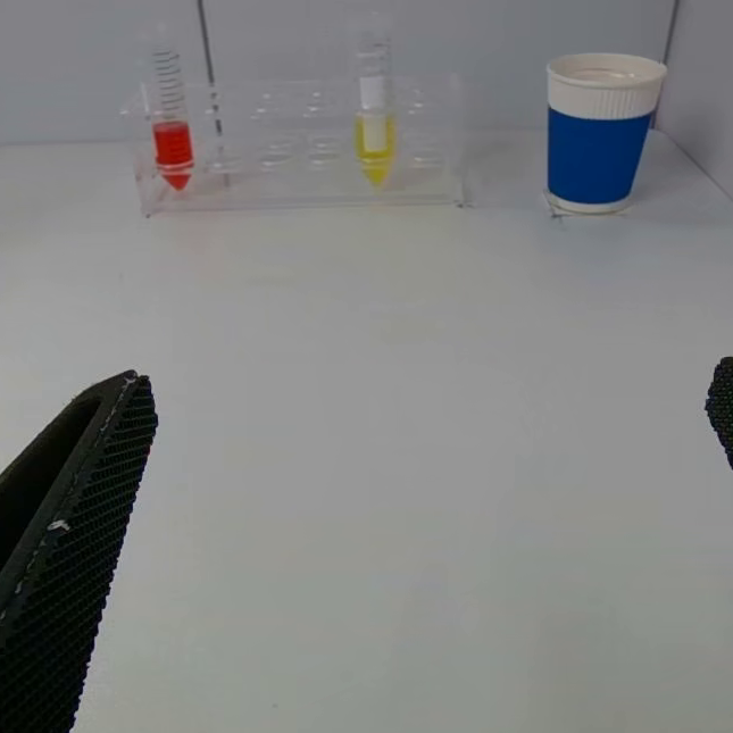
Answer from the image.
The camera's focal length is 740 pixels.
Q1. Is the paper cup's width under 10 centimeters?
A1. Yes

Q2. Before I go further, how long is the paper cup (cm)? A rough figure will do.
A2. About 11 centimeters

